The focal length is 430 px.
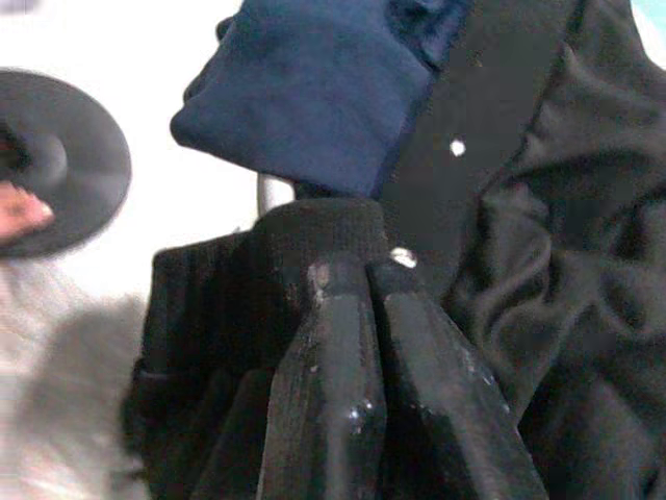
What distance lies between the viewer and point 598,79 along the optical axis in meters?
0.188

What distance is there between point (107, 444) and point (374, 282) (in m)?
0.703

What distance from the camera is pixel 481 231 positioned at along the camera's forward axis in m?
0.172

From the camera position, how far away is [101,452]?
24.25 inches

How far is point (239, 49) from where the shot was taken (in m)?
0.190

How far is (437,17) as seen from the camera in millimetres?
182

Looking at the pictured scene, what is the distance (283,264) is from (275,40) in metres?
0.125

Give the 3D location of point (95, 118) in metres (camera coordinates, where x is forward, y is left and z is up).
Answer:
(0.686, 0.392, 0.213)

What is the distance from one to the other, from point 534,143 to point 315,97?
98mm

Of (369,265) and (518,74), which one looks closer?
(369,265)

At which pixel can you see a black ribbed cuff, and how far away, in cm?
[311, 234], 10.1 cm

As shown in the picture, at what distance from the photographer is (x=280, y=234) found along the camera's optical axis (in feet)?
0.340

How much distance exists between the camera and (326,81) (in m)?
0.177

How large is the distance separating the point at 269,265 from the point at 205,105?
0.125 meters

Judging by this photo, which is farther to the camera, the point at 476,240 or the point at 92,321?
the point at 92,321

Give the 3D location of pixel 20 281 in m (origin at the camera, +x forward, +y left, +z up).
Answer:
(0.620, 0.464, -0.048)

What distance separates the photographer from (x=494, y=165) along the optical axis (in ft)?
0.589

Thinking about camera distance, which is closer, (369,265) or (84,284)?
(369,265)
